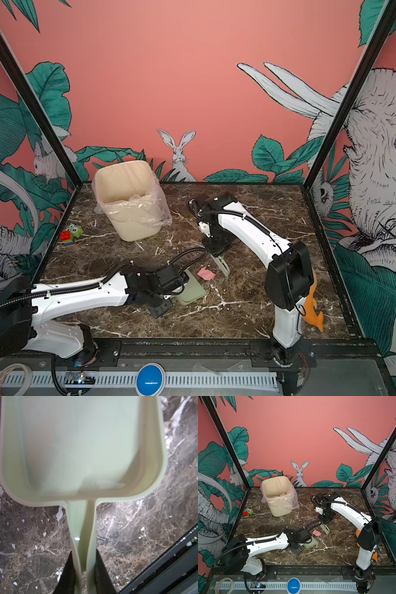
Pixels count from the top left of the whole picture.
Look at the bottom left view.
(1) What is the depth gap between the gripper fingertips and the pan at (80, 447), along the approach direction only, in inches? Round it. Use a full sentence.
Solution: For the fingertips to be even with the pan at (80, 447), the arm must advance 2 in.
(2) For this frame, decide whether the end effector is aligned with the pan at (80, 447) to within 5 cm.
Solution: no
